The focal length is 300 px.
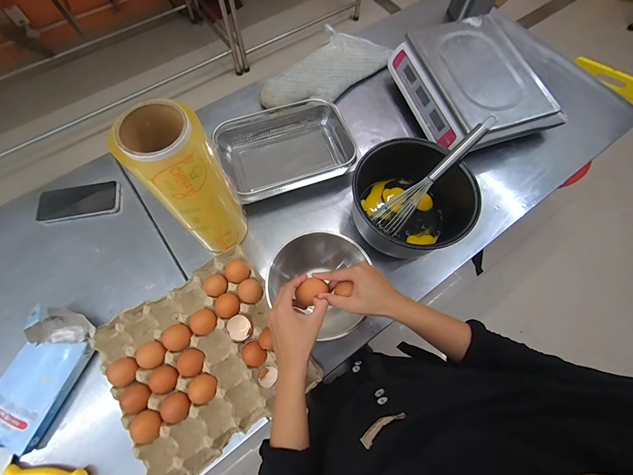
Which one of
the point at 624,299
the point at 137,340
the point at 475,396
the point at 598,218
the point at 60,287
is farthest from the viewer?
the point at 624,299

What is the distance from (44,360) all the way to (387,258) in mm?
642

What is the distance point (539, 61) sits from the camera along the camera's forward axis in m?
0.89

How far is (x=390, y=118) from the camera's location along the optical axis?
77.9cm

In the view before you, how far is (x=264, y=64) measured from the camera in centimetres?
201.0

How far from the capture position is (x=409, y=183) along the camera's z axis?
2.253 ft

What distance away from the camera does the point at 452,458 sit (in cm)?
21.1

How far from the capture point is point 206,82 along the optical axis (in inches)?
81.89

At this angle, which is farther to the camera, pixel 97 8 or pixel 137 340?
pixel 97 8

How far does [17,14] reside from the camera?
168.9 cm

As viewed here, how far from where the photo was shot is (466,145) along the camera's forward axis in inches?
21.40

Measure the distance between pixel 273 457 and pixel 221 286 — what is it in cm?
28.8

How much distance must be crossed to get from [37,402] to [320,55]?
0.97 m

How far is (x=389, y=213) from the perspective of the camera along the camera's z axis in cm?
66.0

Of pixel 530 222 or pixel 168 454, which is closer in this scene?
pixel 168 454

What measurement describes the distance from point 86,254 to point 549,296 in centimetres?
196.5

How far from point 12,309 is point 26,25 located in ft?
6.94

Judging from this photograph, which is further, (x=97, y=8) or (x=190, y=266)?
(x=97, y=8)

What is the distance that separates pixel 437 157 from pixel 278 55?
185.3 cm

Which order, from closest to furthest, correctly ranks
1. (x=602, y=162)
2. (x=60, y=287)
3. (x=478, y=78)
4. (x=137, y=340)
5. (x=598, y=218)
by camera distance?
1. (x=137, y=340)
2. (x=60, y=287)
3. (x=478, y=78)
4. (x=602, y=162)
5. (x=598, y=218)

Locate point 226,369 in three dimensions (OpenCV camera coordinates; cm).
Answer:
(-16.3, 24.0, 54.1)

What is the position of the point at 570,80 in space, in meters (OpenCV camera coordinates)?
(0.724, -0.449, 0.847)

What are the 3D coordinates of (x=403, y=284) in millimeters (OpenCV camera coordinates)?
(186, 100, 637)
